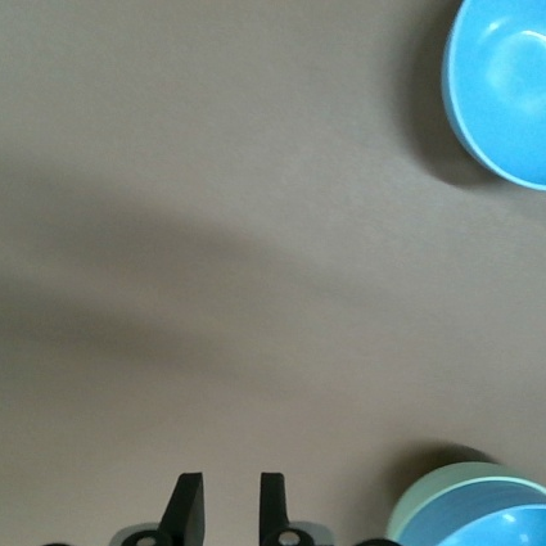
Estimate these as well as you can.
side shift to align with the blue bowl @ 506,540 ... Right by 19.0 centimetres.
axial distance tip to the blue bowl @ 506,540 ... 19.2 centimetres.
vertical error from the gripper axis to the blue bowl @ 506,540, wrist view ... Down by 12.3 centimetres.
